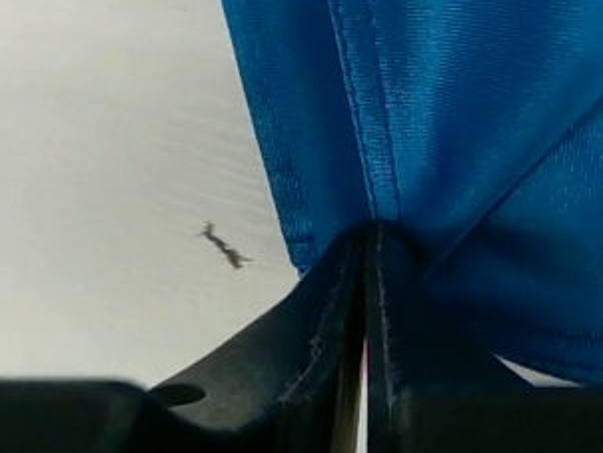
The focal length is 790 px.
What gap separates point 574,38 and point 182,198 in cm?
9.2

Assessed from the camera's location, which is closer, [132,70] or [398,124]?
[398,124]

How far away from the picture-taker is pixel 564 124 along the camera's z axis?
11.9 centimetres

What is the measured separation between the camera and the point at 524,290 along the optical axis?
0.442 feet

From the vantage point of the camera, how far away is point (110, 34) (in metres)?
0.159

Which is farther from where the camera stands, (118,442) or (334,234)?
(334,234)

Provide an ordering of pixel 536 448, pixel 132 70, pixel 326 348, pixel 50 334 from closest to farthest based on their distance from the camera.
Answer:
pixel 536 448 < pixel 326 348 < pixel 132 70 < pixel 50 334

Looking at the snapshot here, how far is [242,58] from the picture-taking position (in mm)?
142

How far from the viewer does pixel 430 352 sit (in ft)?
0.287

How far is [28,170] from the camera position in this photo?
0.187 metres

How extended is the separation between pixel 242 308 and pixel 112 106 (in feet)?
0.173

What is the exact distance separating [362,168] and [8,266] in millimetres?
108

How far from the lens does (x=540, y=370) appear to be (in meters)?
0.140

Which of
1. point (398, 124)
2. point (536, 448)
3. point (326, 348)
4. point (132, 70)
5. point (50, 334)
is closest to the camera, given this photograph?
point (536, 448)

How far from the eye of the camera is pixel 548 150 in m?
0.122

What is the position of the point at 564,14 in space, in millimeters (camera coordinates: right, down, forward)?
(39, -31, 111)

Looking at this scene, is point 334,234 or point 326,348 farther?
point 334,234

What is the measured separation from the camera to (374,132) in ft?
0.445

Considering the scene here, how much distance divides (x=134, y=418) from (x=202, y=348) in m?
0.162

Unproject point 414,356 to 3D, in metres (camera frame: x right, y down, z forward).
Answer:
(0.012, 0.014, 0.087)

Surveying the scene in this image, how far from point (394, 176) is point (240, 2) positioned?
0.041 meters

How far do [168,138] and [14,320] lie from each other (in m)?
0.081

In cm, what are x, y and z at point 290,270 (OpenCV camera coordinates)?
(-0.2, 0.9, 17.1)
